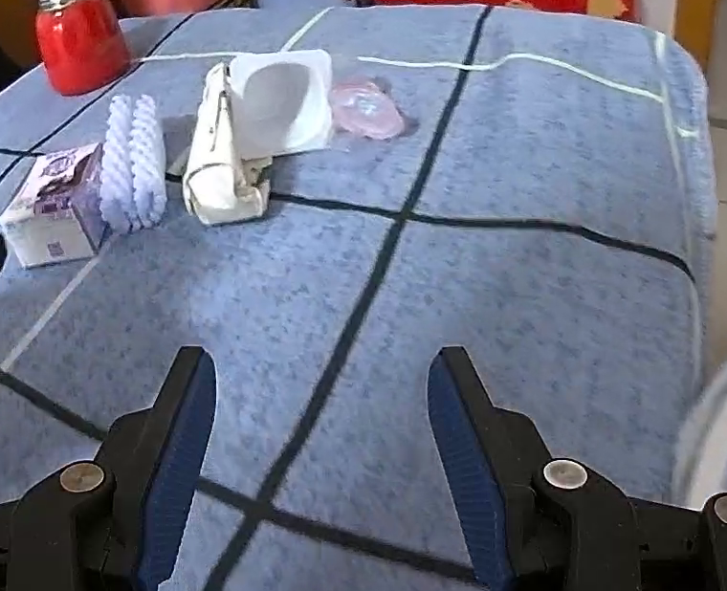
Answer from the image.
Is it more than 70 cm from the camera to the spot at column 323, row 129? Return a boolean. Answer: False
depth of the spot at column 394, row 197 Answer: 31.0 cm.
For the spot at column 239, row 91 and the spot at column 102, row 524, whose distance to the camera is larger? Answer: The spot at column 239, row 91.
Is the spot at column 320, row 314 more in the foreground than the spot at column 567, row 513? Return a boolean. Answer: False
how far the spot at column 394, row 197 from the spot at column 567, row 513 Answer: 25.0 cm.
What's the distance to the spot at column 678, row 336 from the camera position? Answer: 22.9 cm.
